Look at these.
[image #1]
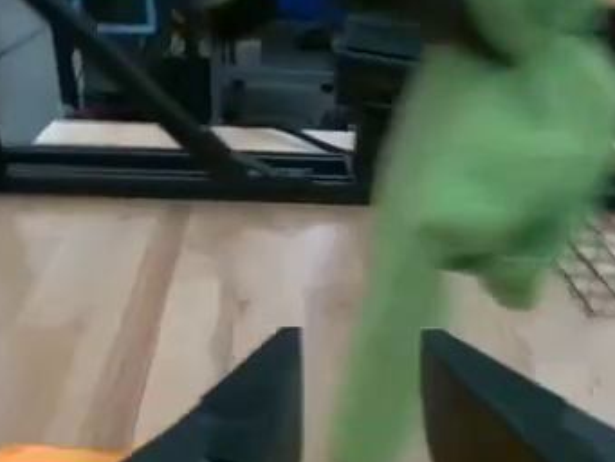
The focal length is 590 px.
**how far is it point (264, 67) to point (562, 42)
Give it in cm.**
About 266.4 centimeters apart.

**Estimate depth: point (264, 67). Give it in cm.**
Point (264, 67) sits about 273.2 centimeters away.

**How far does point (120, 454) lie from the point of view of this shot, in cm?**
It's 28.5 centimeters away.

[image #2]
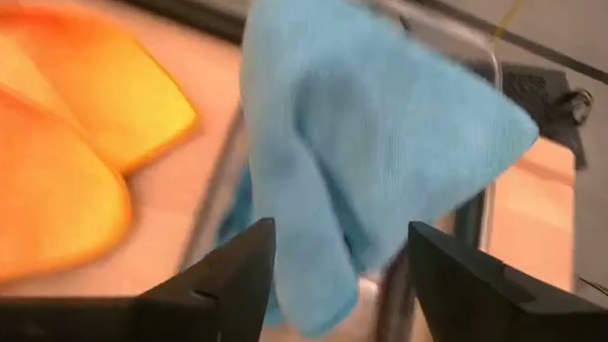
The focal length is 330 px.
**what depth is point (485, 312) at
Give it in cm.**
Roughly 6.5 centimeters.

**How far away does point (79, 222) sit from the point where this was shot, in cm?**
21.6 centimeters or so.

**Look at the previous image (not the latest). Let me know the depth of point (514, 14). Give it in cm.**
Roughly 17.6 centimeters from the viewpoint.

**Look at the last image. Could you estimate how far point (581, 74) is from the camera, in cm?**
156.5 centimeters or so.

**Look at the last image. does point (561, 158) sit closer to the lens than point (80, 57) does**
No.

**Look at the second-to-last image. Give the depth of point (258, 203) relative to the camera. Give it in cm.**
Looks like 52.5 centimeters.

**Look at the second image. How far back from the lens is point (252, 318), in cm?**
It's roughly 7.9 centimeters from the lens.

